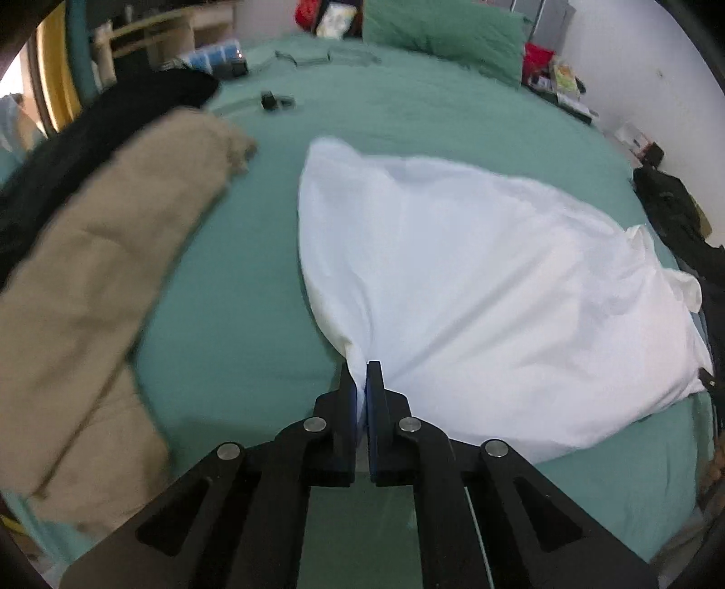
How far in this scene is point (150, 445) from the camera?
0.079m

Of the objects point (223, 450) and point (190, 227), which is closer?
point (223, 450)

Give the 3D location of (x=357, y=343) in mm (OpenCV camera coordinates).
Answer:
(-1, 20, 123)

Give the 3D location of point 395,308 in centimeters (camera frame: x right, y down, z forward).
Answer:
(1.8, 0.6, 14.0)

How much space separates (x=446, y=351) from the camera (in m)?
0.130

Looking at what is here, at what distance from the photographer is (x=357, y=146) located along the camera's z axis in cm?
23.3

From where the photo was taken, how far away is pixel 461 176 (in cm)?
20.9

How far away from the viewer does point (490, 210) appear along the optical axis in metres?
0.190

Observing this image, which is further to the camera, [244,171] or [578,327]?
[244,171]

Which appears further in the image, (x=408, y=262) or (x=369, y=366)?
(x=408, y=262)

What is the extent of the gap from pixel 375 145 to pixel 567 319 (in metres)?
0.219

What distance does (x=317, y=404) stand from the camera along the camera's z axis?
88 millimetres

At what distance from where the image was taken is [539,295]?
0.153 m

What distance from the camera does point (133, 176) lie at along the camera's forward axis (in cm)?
10.6

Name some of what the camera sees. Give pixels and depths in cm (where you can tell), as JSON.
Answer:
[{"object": "white garment", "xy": [490, 290], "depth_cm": 15.1}, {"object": "beige garment", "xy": [104, 290]}, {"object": "green bed", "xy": [434, 118], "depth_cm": 30.6}]

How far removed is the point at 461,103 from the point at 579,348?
0.444 meters

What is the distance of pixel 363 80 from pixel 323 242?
1.316 ft
